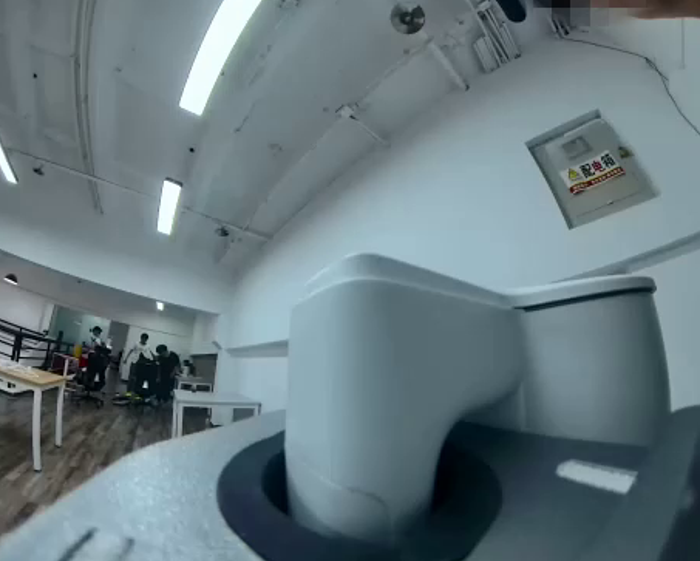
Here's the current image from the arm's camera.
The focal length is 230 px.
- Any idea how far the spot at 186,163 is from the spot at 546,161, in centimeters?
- 310.8cm.
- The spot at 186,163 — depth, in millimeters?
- 2115mm.
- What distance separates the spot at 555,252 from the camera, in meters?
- 0.755m.
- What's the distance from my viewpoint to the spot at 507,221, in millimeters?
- 935mm.
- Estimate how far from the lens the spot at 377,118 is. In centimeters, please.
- 157.2cm.
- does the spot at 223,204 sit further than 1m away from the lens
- Yes.
